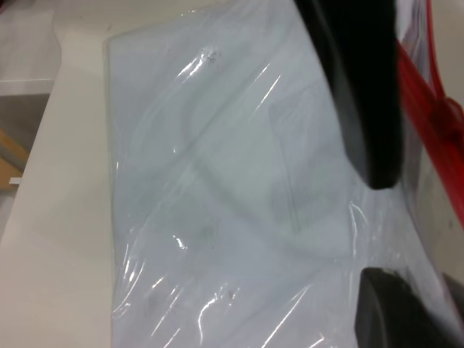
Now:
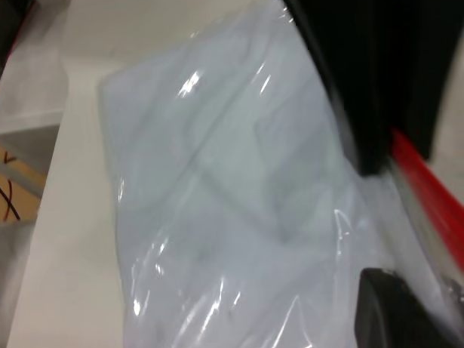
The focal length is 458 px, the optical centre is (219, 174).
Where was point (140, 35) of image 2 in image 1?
[144, 9]
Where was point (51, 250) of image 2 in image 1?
[28, 230]
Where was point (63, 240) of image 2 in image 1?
[42, 220]
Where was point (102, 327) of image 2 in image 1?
[77, 318]
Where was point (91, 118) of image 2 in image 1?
[83, 91]
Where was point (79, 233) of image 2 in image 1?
[60, 214]
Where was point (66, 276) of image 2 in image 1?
[42, 259]
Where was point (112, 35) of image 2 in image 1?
[113, 6]
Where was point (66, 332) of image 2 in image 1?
[37, 320]
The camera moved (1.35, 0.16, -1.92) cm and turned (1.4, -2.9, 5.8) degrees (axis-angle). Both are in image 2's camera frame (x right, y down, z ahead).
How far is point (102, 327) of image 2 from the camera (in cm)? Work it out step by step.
Same point in image 1: (77, 318)
Lens distortion: small
Corrected for the turn = (77, 318) rotated by (-1.4, 2.9, -5.8) degrees = (117, 341)
Parallax in x = 117 - 102 = 15 px
Pixels from centre = 117 - 219 = -102 px
Depth = (focal length × move right - pixels from centre × move ahead) / parallax = (458 × 1.35 - (-102) × (-1.92)) / 15 = (618.3 - 195.84) / 15 = 422.46 / 15 = 28.2 cm
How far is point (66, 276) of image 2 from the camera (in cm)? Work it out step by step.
Same point in image 1: (42, 259)
Lens distortion: small
Corrected for the turn = (42, 259) rotated by (-1.4, 2.9, -5.8) degrees = (77, 285)
Parallax in x = 77 - 66 = 11 px
Pixels from centre = 77 - 219 = -142 px
Depth = (focal length × move right - pixels from centre × move ahead) / parallax = (458 × 1.35 - (-142) × (-1.92)) / 11 = (618.3 - 272.64) / 11 = 345.66 / 11 = 31.4 cm
